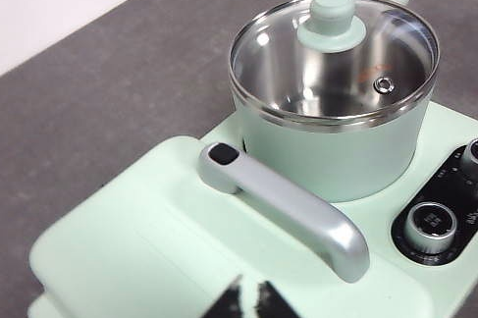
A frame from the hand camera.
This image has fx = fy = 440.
Compute the distance along the gripper's forward axis from the finger tips to the lid at [336, 61]. Report lengths in centimetres. Leave out the unit. -> 23.7
In the left-right direction, how far is the lid at [336, 61] from the fingers (centimetres)? Leave out the unit. Use signs: + is right. -> 6.2
Teleop check: in the wrist view, should I jog up or down to line up with the lid at [336, 61], and how far (centimetres)? Leave out the unit. Use signs: + is down. -> -4.5
